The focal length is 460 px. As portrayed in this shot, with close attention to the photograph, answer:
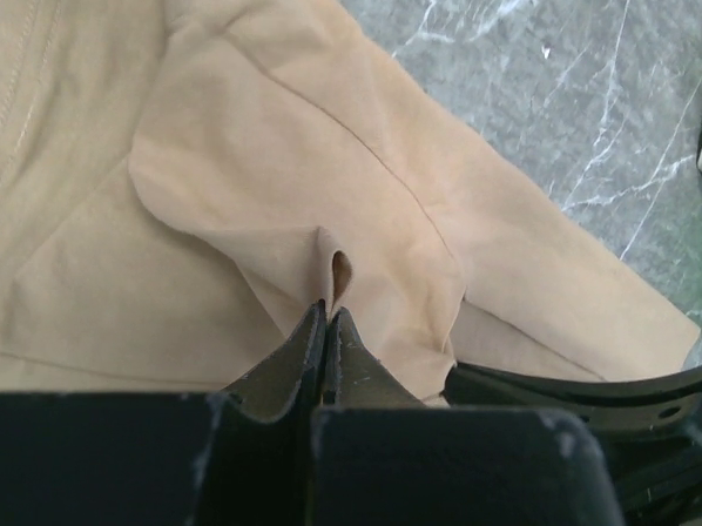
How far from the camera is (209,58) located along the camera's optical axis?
0.650 feet

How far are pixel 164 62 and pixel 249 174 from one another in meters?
0.06

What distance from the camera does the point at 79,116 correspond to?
188mm

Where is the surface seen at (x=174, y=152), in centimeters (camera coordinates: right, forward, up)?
(-7.8, 20.1, 4.9)

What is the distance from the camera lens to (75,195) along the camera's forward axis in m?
0.19

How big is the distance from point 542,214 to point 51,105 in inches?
12.34

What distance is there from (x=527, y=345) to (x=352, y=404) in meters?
0.33

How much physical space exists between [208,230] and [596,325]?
372mm

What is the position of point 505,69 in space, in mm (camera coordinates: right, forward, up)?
(107, 315, 133)

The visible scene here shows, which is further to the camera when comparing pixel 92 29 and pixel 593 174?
pixel 593 174

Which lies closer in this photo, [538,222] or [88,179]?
[88,179]

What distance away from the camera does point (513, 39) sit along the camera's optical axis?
315mm

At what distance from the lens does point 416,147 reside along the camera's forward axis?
0.905 feet

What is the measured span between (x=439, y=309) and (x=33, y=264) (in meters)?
0.20

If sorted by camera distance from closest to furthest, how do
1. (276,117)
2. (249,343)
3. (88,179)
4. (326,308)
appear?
(326,308) → (88,179) → (276,117) → (249,343)

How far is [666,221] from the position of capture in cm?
47.0

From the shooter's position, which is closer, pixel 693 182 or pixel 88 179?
pixel 88 179

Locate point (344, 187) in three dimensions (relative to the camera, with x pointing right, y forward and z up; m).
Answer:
(-0.003, 0.244, 0.040)

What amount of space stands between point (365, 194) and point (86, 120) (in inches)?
5.35

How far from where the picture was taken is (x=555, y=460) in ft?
0.10

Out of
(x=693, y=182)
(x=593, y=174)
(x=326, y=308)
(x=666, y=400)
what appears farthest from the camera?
(x=693, y=182)

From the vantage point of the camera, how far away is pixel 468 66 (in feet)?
0.97

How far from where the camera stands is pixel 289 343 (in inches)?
4.23
